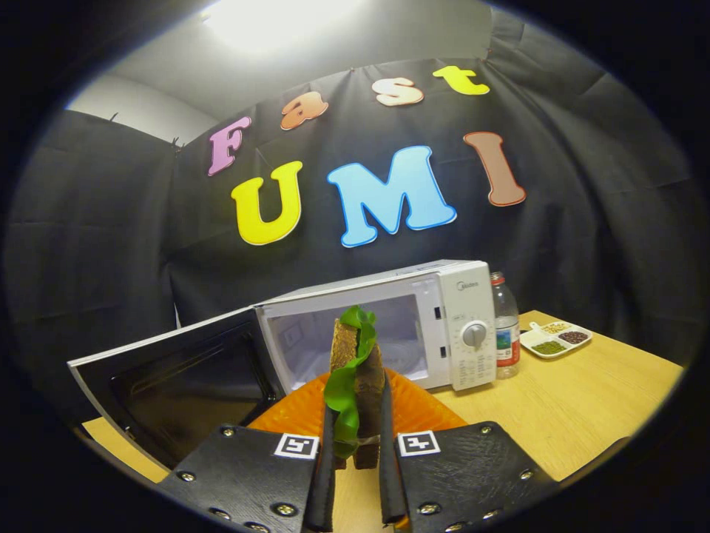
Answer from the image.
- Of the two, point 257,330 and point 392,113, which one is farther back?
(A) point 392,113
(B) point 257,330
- A
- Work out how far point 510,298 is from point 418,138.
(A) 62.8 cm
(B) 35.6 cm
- A
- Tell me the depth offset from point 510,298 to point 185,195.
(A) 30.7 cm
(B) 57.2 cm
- B
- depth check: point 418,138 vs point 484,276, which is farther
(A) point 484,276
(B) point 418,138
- B
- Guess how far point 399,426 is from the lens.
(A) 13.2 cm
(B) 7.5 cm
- B
